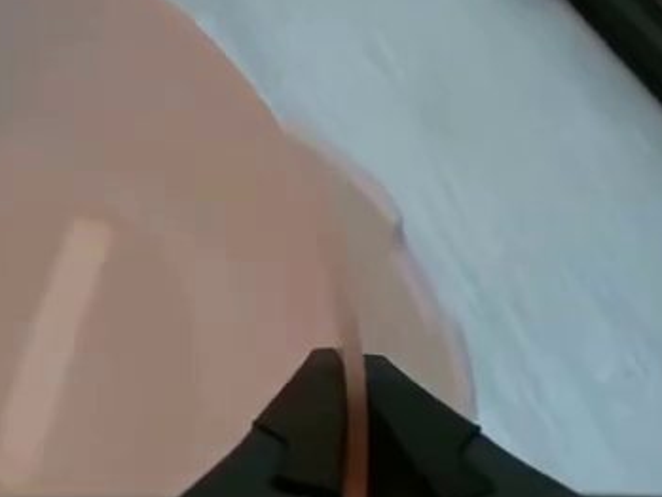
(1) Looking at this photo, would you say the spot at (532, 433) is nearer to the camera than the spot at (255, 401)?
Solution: No.
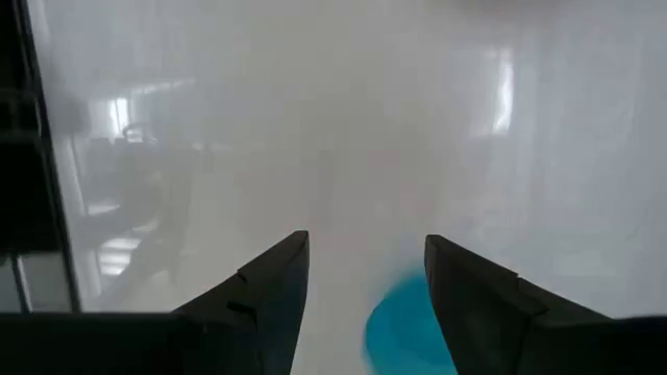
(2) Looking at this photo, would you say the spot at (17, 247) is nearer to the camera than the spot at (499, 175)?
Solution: No.
